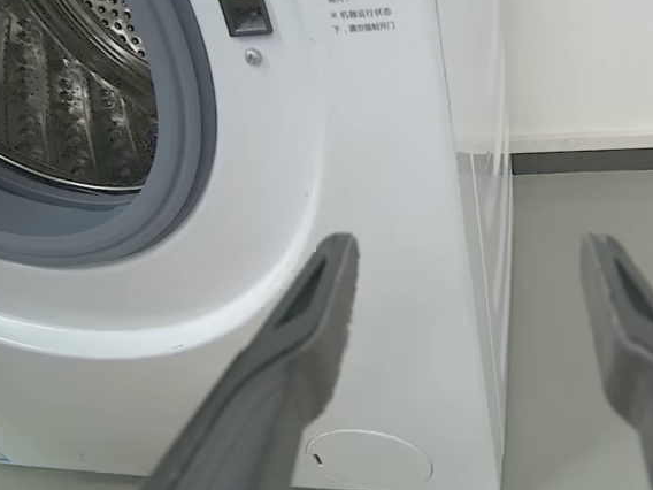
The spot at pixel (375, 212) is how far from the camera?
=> The camera is 12.9 in from the spot at pixel (375, 212).
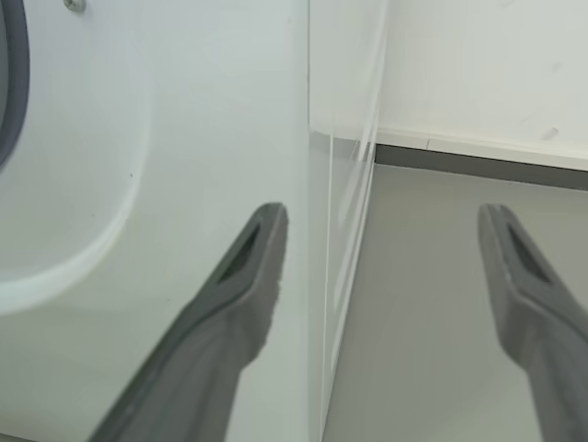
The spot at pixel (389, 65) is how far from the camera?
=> The camera is 30.9 in from the spot at pixel (389, 65).
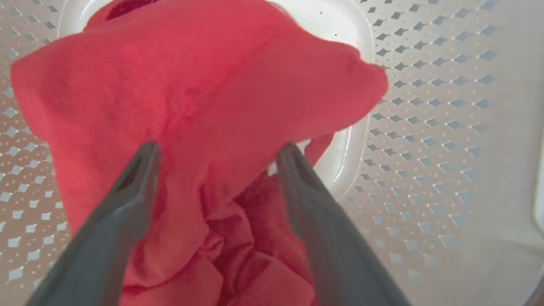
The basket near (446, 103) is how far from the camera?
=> The camera is 8.1 in from the basket near (446, 103).
